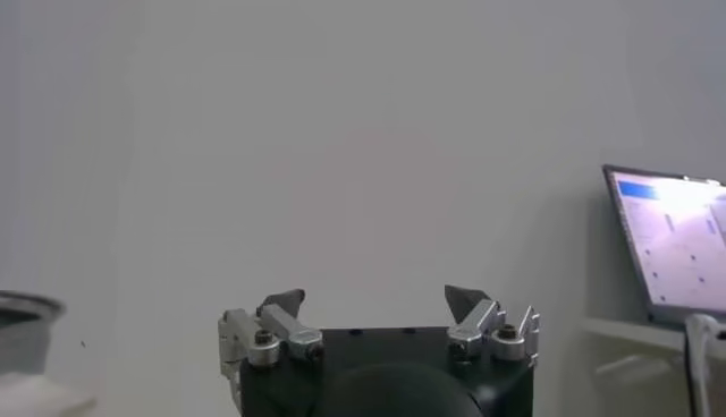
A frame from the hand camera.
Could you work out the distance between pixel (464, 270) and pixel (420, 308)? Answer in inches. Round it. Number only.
4

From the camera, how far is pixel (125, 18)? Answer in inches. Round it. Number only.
21

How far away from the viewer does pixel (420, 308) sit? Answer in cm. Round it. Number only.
56

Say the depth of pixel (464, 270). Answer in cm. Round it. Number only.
58

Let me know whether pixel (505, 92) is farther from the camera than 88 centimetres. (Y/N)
N

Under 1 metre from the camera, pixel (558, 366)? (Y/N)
Y

